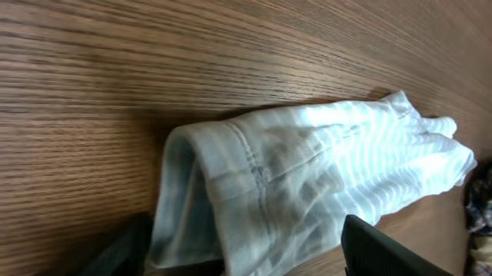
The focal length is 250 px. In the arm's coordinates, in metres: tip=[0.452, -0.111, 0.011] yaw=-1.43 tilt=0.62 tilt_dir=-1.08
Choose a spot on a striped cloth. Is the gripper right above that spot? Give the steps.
Striped cloth: at (275, 169)
Going straight down, the gripper lands at: (244, 226)
Error right in the picture ≈ 0.021 m
Error up in the picture ≈ 0.016 m
Picture right, in the arm's axes = (cos(yaw), sin(yaw)) = (cos(-1.43), sin(-1.43)) = (0.140, -0.990)
Picture up, in the arm's axes = (-sin(yaw), cos(yaw)) = (0.990, 0.140)
Move = error right · picture right + error up · picture up = 0.021 · (0.140, -0.990) + 0.016 · (0.990, 0.140) = (0.019, -0.019) m
New position = tip + move = (0.452, -0.111) + (0.019, -0.019) = (0.471, -0.130) m
Length of the move = √(0.019² + (-0.019)²) = 0.027 m
Lined up (within 0.02 m)? 0.027 ≥ 0.02, so no
